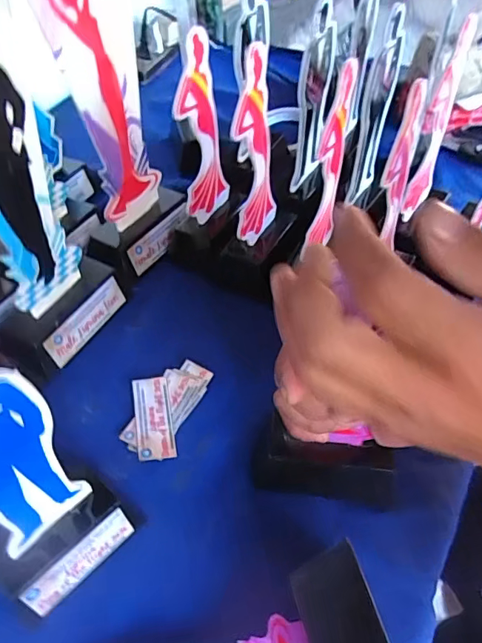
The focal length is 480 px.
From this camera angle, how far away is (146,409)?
40.3 cm

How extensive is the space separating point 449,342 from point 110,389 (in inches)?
12.41

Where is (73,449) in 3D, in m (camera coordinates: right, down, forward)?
(-0.140, 0.111, 0.376)

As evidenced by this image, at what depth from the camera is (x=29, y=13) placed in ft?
1.202

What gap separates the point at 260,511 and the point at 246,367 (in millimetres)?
135

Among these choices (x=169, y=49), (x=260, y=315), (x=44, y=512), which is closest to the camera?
(x=44, y=512)

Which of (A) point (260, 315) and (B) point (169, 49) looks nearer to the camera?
(A) point (260, 315)

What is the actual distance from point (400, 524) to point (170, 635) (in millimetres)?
174

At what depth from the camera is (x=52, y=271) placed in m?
0.430

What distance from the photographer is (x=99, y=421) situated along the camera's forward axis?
399 mm

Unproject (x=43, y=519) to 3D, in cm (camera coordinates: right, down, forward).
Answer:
(-13.0, 13.3, 28.8)

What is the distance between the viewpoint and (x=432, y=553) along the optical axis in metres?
0.313

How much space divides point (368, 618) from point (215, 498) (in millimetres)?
140

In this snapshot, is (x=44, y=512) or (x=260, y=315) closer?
(x=44, y=512)

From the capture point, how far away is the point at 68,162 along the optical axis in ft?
2.018

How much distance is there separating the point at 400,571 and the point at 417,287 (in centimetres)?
23.0

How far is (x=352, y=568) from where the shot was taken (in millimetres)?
261

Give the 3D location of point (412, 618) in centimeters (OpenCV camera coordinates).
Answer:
(11.1, 19.6, 29.2)

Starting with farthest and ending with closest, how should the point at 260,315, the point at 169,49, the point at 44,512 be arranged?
the point at 169,49 > the point at 260,315 > the point at 44,512

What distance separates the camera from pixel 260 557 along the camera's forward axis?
0.316 metres

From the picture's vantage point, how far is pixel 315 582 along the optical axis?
0.856 feet

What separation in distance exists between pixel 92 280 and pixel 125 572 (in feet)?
0.896
